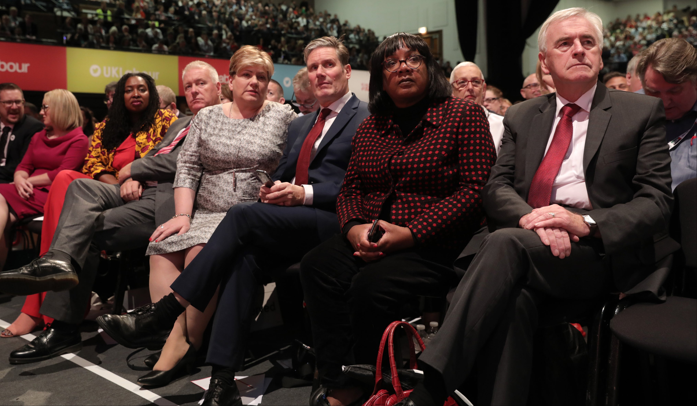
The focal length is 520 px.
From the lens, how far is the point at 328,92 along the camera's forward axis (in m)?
2.57

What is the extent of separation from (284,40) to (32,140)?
921cm

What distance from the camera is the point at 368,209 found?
2096 mm

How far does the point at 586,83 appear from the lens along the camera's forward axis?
5.98ft

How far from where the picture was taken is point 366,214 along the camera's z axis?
6.93 feet

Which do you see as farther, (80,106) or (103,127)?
(80,106)

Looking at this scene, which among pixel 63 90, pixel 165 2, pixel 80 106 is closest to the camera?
pixel 63 90

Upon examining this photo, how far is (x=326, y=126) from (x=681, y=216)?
1545 millimetres

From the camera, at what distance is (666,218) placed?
1.63m

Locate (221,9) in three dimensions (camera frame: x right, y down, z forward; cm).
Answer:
(-338, -514, 1381)

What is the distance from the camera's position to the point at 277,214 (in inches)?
86.2

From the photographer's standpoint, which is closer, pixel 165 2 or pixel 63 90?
pixel 63 90

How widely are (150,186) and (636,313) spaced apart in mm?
2587

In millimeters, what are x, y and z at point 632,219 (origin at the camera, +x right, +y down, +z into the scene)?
(856, 50, 1565)

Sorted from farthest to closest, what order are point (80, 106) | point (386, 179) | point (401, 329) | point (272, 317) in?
1. point (80, 106)
2. point (272, 317)
3. point (401, 329)
4. point (386, 179)

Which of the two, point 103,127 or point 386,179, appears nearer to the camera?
point 386,179

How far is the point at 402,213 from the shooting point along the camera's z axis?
1.99 metres

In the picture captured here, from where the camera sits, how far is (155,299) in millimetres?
2557

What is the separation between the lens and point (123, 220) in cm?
285

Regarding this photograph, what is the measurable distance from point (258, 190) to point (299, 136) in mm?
349

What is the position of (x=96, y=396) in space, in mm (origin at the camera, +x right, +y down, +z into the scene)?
(-1054, 811, 2172)

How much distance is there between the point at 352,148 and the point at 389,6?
17.3m

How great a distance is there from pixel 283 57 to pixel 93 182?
32.4ft
